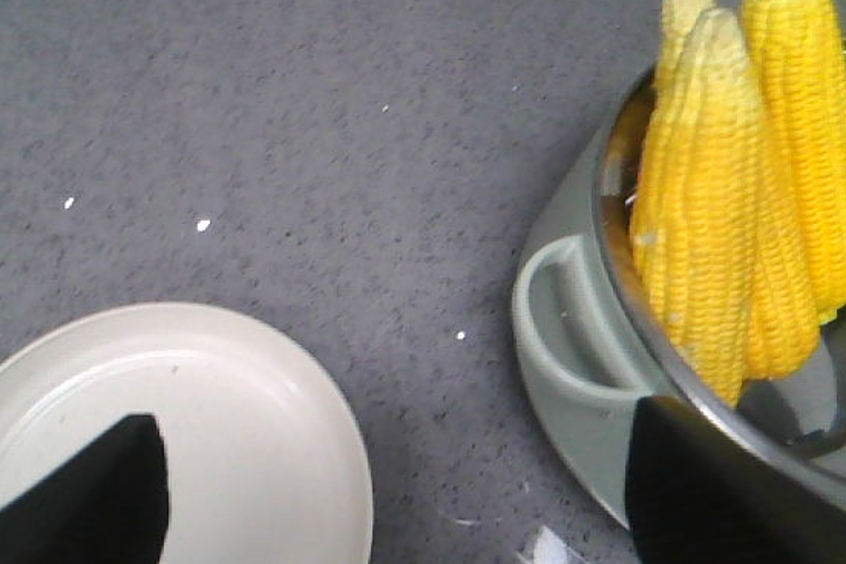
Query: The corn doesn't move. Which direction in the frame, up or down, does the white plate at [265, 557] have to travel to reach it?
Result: up
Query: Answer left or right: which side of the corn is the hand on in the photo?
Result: left
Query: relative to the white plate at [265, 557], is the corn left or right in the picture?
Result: right
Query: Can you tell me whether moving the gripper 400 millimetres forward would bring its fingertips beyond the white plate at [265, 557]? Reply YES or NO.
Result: YES
